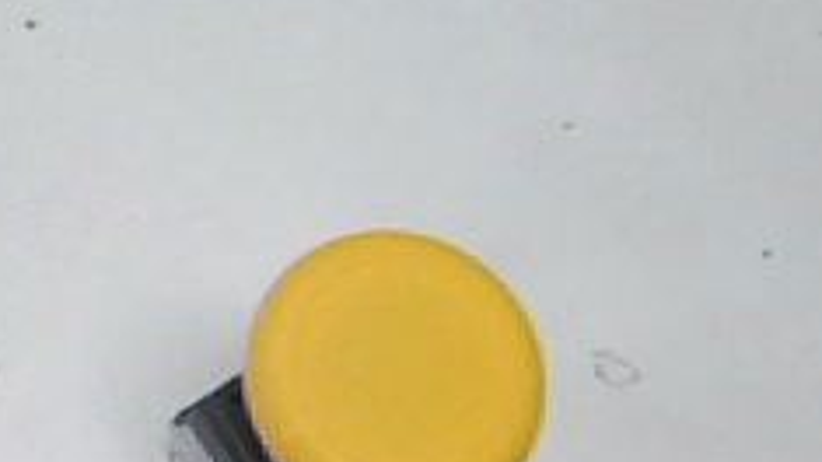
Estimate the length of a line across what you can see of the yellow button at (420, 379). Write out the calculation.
Actual size ≈ 3.7 cm
Edges: (246, 379), (543, 379)
Size in the image = 543 − 246 = 297 px
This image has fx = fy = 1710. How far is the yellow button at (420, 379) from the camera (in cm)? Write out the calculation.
Depth = focal length × actual size ÷ size in the image = 1710 × 3.7 ÷ 297 = 21.3 cm
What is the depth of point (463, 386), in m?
0.214
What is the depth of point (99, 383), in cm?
27.4
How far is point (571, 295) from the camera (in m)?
0.306
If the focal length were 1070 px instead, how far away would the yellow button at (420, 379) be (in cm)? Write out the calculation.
Depth = focal length × actual size ÷ size in the image = 1070 × 3.7 ÷ 297 = 13.3 cm
